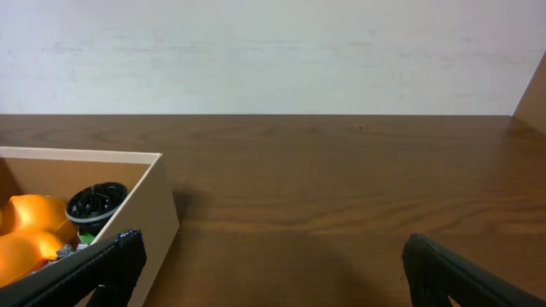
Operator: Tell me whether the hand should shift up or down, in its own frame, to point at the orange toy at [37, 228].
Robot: Down.
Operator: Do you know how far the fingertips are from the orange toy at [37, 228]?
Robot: 26.1 centimetres.
